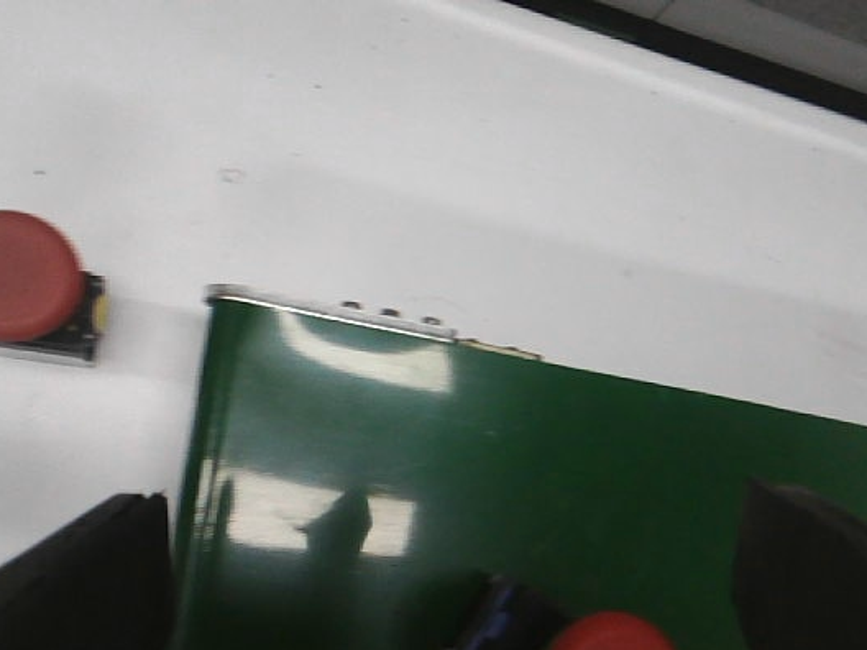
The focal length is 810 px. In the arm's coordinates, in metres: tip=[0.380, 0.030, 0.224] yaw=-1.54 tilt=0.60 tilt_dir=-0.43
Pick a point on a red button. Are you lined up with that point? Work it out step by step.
Red button: pixel (10, 279)
Going straight down, the gripper lands at: (300, 540)
Gap right in the image: about -0.087 m
Gap up in the image: about 0.072 m
Image right, in the arm's axes = (cos(yaw), sin(yaw)) = (cos(-1.54), sin(-1.54)) = (0.031, -1.000)
Image up, in the arm's axes = (-sin(yaw), cos(yaw)) = (1.000, 0.031)
Move = gap right * image right + gap up * image up = -0.087 * (0.031, -1.000) + 0.072 * (1.000, 0.031) = (0.069, 0.089) m
Target = tip + move = (0.380, 0.030) + (0.069, 0.089) = (0.449, 0.119) m
Distance to move = sqrt(0.069^2 + 0.089^2) = 0.113 m
Lined up (within 0.02 m)? 0.113 >= 0.02, so no
